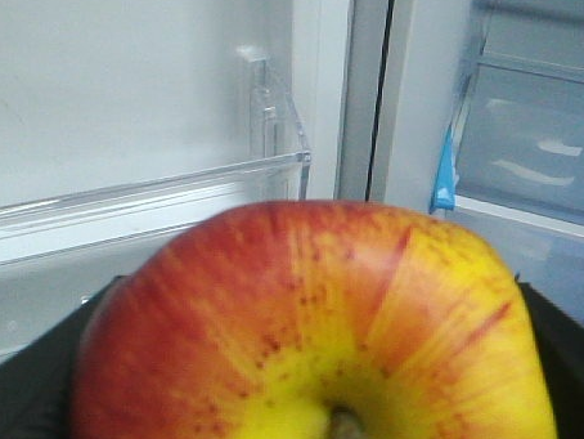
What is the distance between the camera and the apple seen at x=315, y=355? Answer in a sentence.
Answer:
From the viewpoint of this photo, the apple seen at x=315, y=355 is 84 millimeters away.
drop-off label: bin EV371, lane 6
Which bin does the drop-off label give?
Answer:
EV371
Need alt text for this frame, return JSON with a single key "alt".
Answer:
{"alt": "Close-up of a red and yellow fruit in front of an open fridge with clear plastic shelving"}
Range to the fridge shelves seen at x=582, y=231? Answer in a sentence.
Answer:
The fridge shelves seen at x=582, y=231 lie at roughly 629 millimeters from the camera.
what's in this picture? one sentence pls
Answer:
A red and yellow fruit, probably an apple, fills the lower part of the view, with a white fridge interior and clear plastic shelves behind it.
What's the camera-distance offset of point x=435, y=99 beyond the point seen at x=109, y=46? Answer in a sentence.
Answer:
Relative to the point seen at x=109, y=46, point x=435, y=99 is further back by 187 millimeters.
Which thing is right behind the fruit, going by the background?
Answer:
an open fridge
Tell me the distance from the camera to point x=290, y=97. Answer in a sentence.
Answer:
Looking through the camera, point x=290, y=97 is about 308 millimeters away.
